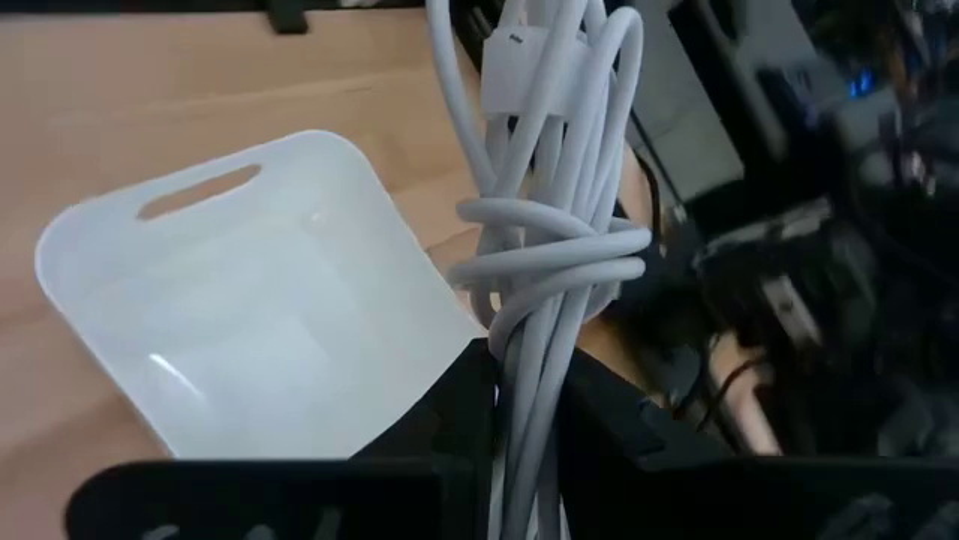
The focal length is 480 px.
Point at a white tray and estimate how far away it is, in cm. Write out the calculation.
Pixel: (258, 306)
Opposite edges: (123, 389), (394, 209)
Span in the image = √((394 − 123)² + (389 − 209)²) = 325 px
Physical span ≈ 18.8 cm
Depth = focal length × physical span / span in the image = 480 × 18.8 / 325 = 27.8 cm
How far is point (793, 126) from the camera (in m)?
0.686
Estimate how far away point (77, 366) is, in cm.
21.2
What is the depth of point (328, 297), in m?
0.293
